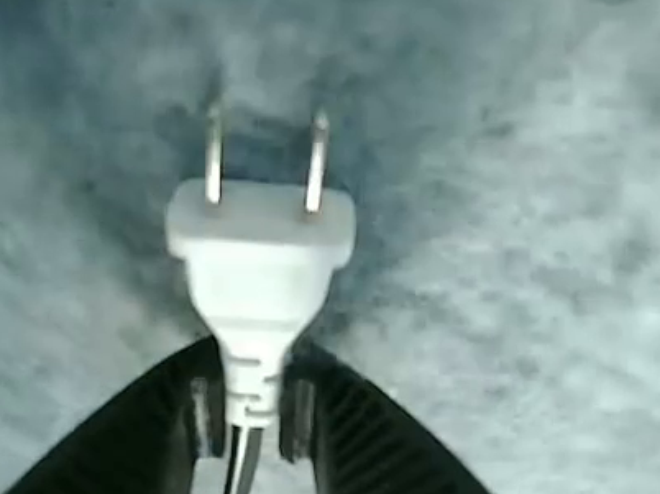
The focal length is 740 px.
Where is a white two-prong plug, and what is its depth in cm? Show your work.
Position in the image: (263, 247)
Edge pixels: (166, 218), (325, 293)
Size in pixels = sqrt((325 - 166)**2 + (293 - 218)**2) = 176 px
Actual size ~ 2.4 cm
Distance = focal length * actual size / size in pixels = 740 * 2.4 / 176 = 10.1 cm
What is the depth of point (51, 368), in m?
0.140
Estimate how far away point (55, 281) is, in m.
0.125
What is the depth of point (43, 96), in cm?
10.1
